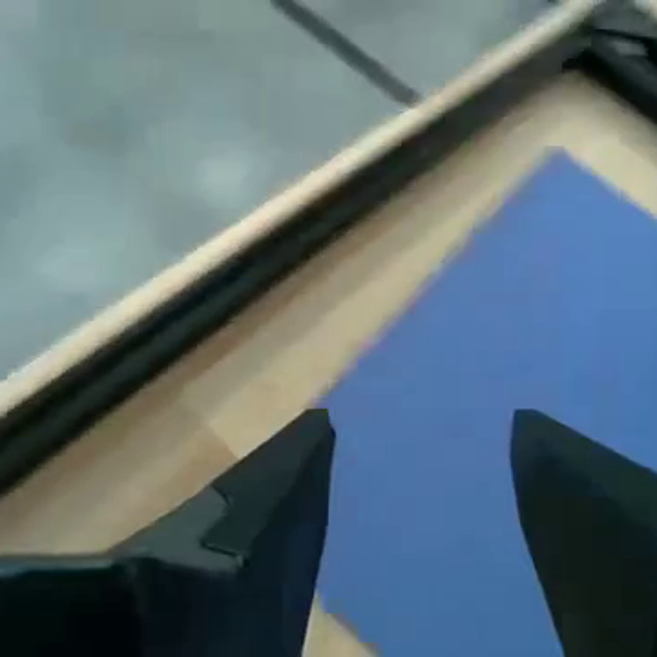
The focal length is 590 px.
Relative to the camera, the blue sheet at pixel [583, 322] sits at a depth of 0.33 m.
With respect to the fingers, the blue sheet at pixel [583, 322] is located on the right.
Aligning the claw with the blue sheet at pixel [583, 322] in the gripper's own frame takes 0.11 m right and 0.05 m down.
